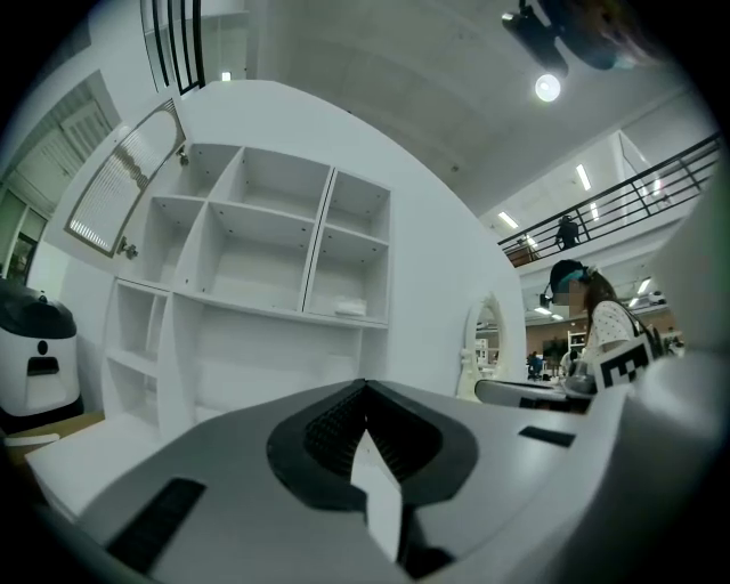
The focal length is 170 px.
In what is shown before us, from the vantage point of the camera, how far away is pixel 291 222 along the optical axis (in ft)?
1.884

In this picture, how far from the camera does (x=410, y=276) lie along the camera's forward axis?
985 millimetres

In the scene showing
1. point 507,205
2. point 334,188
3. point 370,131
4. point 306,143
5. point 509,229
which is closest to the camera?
point 334,188

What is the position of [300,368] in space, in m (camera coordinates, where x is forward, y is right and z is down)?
(0.680, -0.276, 0.330)

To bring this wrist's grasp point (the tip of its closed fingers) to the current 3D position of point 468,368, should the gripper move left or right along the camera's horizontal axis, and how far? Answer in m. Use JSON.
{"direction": "right", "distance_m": 0.667}

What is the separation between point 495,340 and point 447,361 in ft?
2.187

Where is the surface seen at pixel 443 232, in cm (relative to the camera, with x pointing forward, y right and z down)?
(121.1, 59.8, -46.1)

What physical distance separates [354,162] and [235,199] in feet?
2.700

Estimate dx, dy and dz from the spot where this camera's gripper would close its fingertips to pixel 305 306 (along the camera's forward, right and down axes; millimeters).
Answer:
(393, -188, -11)

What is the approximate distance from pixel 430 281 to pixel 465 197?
4.267m

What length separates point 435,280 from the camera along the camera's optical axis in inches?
41.79

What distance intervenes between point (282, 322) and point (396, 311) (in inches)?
22.07

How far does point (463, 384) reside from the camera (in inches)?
37.40

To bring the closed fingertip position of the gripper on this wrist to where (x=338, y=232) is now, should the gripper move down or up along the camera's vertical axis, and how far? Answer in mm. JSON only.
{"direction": "up", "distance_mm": 276}

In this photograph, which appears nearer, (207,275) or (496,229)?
(207,275)

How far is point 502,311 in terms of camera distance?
123.2cm

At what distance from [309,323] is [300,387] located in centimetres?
28.3

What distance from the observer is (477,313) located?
108.5 cm

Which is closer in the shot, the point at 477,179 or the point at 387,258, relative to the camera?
the point at 387,258

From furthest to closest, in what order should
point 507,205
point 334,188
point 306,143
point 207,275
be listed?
point 507,205 → point 306,143 → point 334,188 → point 207,275

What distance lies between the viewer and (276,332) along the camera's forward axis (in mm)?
674

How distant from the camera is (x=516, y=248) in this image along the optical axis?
2985mm

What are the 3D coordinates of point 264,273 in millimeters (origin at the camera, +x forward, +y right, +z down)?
(697, -445, -85)

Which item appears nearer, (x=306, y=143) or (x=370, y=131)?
(x=306, y=143)

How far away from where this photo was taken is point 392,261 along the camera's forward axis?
2.162ft

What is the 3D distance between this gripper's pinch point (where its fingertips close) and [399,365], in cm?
81.9

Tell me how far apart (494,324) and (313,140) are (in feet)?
6.641
